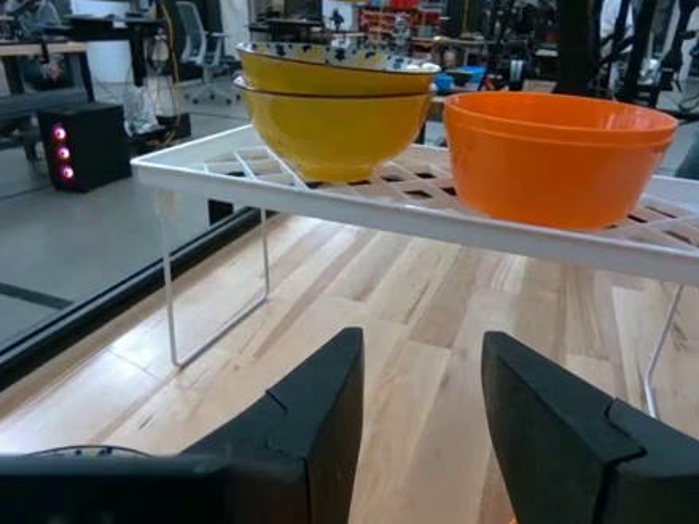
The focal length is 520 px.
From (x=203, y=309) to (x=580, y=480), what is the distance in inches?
16.88

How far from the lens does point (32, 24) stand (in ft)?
9.853

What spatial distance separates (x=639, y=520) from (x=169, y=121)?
4.184 m

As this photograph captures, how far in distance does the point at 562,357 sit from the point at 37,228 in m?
3.025

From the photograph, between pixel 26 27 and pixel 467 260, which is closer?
pixel 467 260

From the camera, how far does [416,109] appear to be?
0.972 ft

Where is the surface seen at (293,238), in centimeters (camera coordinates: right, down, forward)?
(-6.3, -2.8, 61.1)

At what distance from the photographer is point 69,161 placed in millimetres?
3187

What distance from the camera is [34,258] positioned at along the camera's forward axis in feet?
8.202

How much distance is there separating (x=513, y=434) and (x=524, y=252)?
0.167m

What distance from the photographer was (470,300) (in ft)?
1.589

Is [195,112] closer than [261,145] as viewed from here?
No

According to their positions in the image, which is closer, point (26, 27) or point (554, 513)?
point (554, 513)

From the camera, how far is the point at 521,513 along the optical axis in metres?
0.083

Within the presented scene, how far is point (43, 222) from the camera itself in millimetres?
2887

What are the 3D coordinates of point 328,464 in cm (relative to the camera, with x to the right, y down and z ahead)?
(-0.3, 2.6, 6.7)

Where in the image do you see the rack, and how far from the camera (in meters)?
(510, 239), 0.240 meters

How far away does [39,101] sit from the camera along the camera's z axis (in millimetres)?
3356
